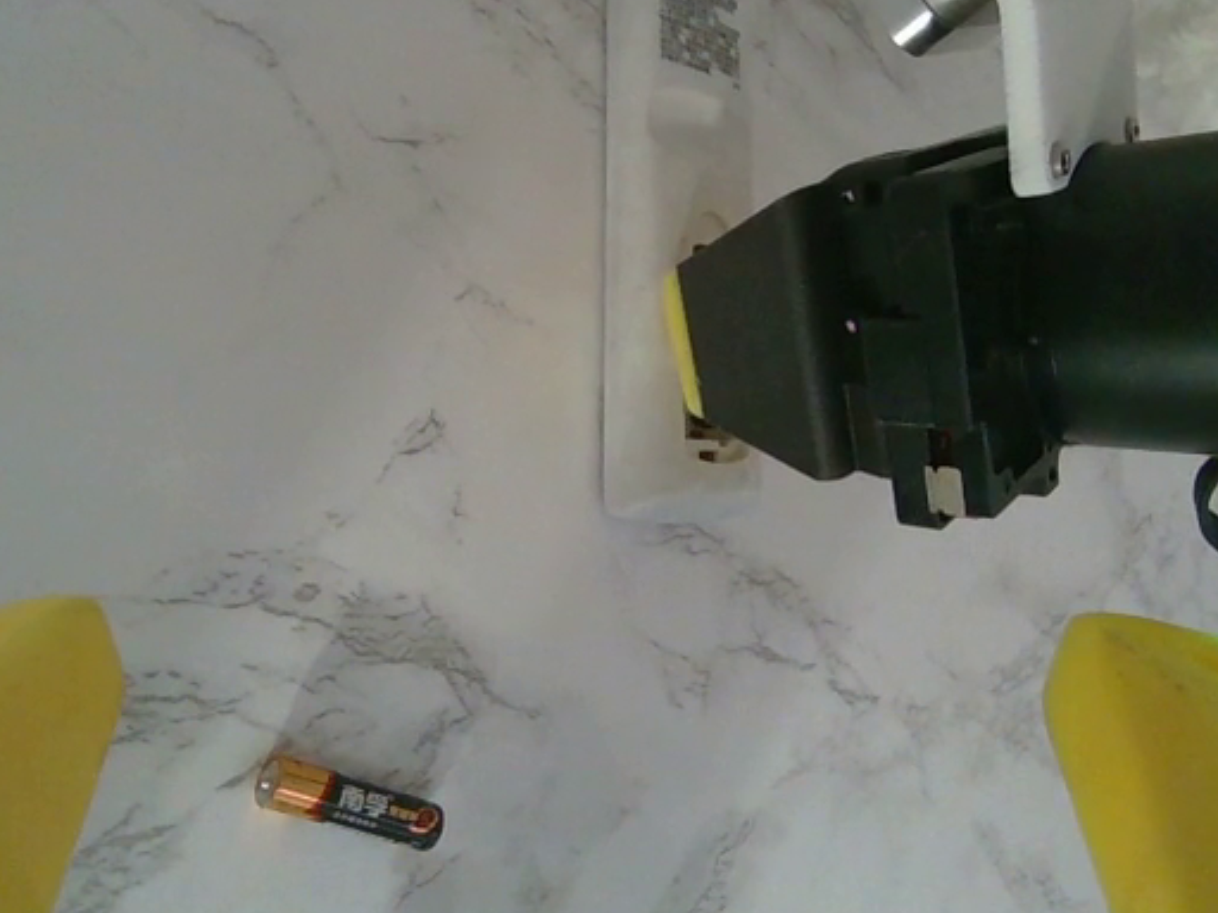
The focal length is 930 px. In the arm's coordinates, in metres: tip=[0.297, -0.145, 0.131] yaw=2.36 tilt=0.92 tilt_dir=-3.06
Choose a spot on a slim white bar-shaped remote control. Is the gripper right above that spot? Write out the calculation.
Slim white bar-shaped remote control: at (674, 110)
Where the gripper would land: (198, 569)
Gap right in the picture ≈ 0.114 m
Gap up in the picture ≈ 0.122 m
Picture right, in the arm's axes = (cos(yaw), sin(yaw)) = (cos(2.36), sin(2.36)) = (-0.710, 0.704)
Picture up, in the arm's axes = (-sin(yaw), cos(yaw)) = (-0.704, -0.710)
Move = gap right × picture right + gap up × picture up = 0.114 × (-0.710, 0.704) + 0.122 × (-0.704, -0.710) = (-0.167, -0.006) m
Target = tip + move = (0.297, -0.145) + (-0.167, -0.006) = (0.130, -0.151) m
Length of the move = √((-0.167)² + (-0.006)²) = 0.167 m
Lined up (within 0.02 m)? 0.167 ≥ 0.02, so no
